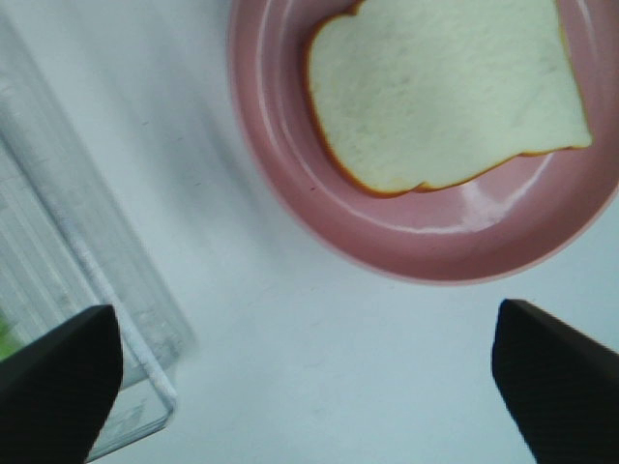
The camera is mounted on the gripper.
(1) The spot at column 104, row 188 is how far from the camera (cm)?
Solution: Roughly 24.2 cm
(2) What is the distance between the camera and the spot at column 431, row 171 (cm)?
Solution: Roughly 21.7 cm
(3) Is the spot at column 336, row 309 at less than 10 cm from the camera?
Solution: No
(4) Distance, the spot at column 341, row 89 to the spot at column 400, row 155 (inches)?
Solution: Roughly 1.5 in
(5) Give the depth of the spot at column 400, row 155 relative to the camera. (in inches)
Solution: Roughly 8.5 in
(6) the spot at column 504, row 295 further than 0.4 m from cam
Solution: No
